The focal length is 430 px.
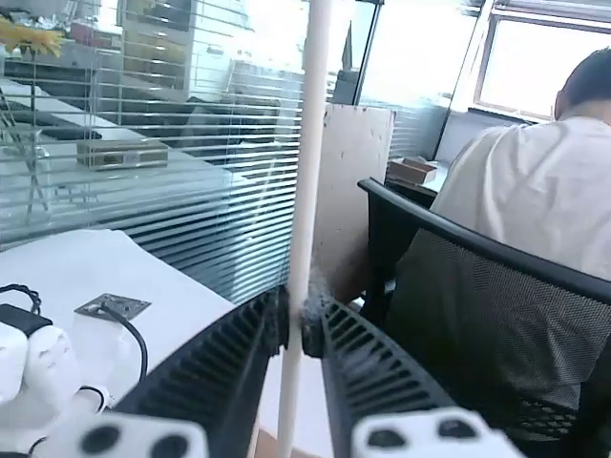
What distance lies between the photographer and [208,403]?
8.5 centimetres

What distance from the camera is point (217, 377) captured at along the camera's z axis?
0.09 meters

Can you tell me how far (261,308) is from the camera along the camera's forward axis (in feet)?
0.40

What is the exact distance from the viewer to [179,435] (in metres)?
0.07

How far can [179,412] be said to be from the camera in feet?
0.27

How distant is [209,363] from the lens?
0.316 feet
